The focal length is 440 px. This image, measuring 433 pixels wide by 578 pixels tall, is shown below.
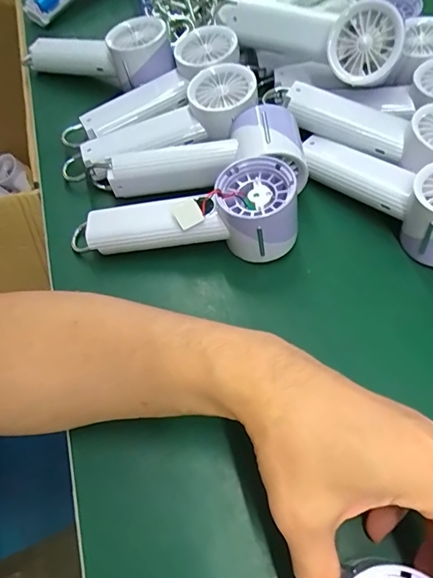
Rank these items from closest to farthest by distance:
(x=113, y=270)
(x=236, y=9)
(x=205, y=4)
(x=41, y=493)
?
(x=113, y=270), (x=236, y=9), (x=205, y=4), (x=41, y=493)

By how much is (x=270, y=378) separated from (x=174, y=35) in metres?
0.430

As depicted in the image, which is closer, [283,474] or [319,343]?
[283,474]

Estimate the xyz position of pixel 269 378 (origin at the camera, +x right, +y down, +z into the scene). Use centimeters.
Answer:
(2.7, 4.6, 22.5)

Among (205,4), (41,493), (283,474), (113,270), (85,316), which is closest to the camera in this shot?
(283,474)

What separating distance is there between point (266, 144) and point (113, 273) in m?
0.168

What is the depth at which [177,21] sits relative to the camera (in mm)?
500

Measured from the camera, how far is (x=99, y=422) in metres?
0.294

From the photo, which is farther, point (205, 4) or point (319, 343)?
point (205, 4)

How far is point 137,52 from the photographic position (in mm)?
431

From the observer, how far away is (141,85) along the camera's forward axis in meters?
0.453

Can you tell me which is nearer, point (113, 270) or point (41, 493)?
point (113, 270)

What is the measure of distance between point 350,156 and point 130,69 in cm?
22.8

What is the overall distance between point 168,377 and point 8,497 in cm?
100.0

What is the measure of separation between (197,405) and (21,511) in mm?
994

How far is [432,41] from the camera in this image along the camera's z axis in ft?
1.394

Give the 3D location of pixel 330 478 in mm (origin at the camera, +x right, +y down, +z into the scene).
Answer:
(53, 88, 203)

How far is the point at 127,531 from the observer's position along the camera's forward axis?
10.84 inches

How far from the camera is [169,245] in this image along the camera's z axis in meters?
0.371

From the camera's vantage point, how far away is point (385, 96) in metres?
0.429

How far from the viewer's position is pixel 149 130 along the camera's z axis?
0.421m

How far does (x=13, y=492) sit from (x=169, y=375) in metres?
0.994

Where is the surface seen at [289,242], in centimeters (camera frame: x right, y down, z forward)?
(6.2, -3.9, 37.0)
